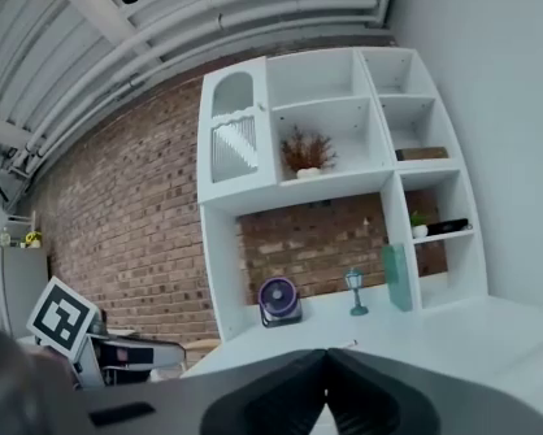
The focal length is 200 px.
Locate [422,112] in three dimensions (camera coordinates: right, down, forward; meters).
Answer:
(0.637, -0.513, 0.675)

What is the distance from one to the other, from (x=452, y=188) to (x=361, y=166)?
0.408m

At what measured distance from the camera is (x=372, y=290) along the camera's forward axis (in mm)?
712

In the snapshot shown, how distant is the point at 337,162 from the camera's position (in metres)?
0.857

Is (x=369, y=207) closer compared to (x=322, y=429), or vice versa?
(x=322, y=429)

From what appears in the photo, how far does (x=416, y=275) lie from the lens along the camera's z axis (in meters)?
0.490

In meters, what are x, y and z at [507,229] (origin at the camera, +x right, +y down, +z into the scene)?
(0.839, 0.002, 0.387)

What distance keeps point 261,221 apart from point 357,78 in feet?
2.679

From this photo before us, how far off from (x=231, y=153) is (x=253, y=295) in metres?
0.644

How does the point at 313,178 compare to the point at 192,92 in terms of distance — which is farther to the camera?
the point at 192,92

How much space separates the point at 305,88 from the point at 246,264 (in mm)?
957

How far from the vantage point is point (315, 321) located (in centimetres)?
67.8

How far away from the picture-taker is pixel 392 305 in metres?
0.614

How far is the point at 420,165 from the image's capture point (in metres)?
0.550

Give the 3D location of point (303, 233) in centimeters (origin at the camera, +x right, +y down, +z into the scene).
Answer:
(14.9, 7.3, 92.7)

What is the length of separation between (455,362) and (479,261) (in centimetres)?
46.4

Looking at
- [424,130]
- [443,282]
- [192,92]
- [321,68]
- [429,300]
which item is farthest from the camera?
[192,92]

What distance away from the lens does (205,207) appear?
75.9cm

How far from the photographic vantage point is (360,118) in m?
0.775

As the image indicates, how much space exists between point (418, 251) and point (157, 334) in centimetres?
156.1

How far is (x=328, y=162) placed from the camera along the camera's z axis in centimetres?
81.7

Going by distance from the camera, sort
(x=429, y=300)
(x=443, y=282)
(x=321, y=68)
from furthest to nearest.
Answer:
(x=321, y=68)
(x=443, y=282)
(x=429, y=300)

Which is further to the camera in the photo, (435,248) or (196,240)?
(196,240)
